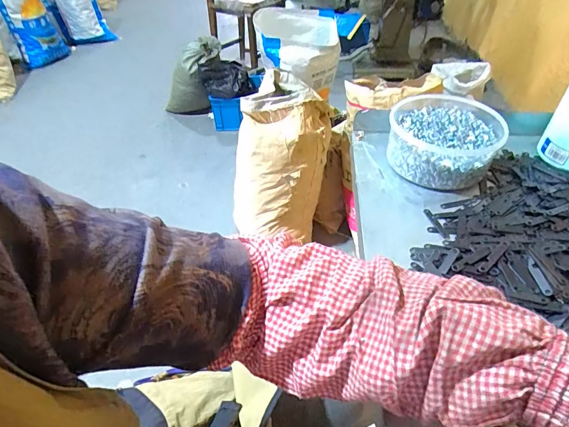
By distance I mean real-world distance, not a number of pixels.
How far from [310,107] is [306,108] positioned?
0.021 m

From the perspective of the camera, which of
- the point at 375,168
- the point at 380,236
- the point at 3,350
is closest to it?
the point at 3,350

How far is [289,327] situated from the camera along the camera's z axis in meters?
0.266

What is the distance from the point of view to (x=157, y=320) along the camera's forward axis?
222 mm

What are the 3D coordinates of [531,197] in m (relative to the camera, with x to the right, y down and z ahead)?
(0.317, -0.021, 0.471)

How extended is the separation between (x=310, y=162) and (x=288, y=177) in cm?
9.6

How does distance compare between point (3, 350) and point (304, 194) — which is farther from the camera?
point (304, 194)

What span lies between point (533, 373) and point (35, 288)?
26.5 cm

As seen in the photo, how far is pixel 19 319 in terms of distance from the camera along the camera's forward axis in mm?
159

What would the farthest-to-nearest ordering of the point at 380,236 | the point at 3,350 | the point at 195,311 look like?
the point at 380,236 > the point at 195,311 > the point at 3,350

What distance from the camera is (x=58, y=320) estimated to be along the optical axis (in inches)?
7.28

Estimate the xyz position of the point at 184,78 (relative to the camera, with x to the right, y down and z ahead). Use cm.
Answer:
(-59.0, -79.3, 215.7)

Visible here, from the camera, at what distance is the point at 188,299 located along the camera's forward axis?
235mm

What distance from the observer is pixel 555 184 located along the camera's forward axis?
19.16 inches

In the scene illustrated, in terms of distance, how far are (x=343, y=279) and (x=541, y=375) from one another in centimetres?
12.8

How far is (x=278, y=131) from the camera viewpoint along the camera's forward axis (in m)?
1.193

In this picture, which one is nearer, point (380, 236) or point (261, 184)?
point (380, 236)

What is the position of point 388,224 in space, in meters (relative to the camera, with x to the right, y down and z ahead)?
(0.127, 0.013, 0.445)

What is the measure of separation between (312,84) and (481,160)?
1169 mm

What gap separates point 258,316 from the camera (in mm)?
279

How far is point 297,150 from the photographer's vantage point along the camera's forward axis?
1.205 m

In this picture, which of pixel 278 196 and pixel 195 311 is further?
pixel 278 196

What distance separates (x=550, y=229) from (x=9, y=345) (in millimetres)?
500
